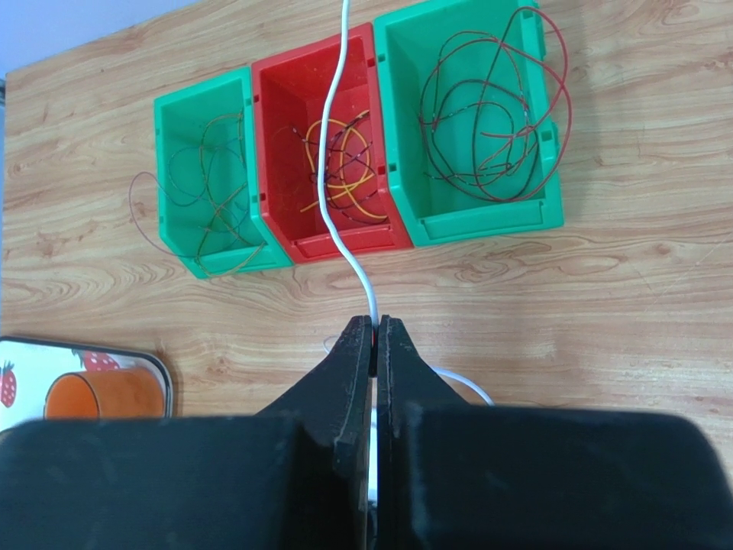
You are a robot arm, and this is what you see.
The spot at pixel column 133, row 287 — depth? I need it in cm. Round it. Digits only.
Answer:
60
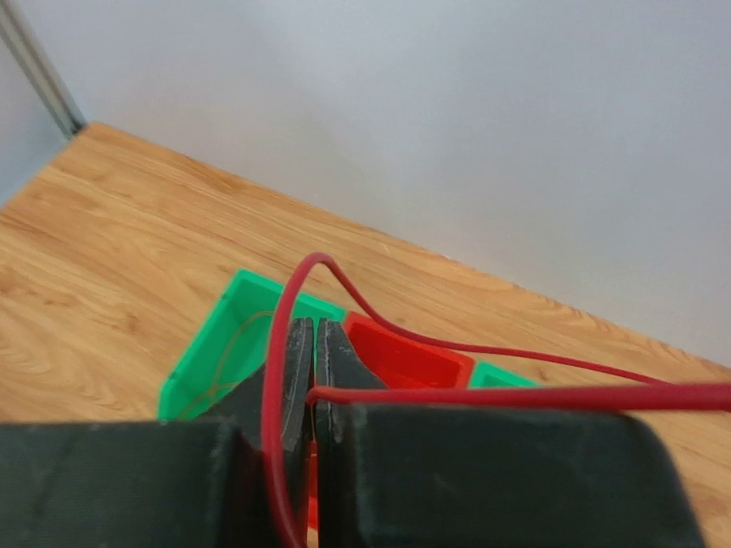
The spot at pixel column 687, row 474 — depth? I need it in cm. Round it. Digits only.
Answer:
48
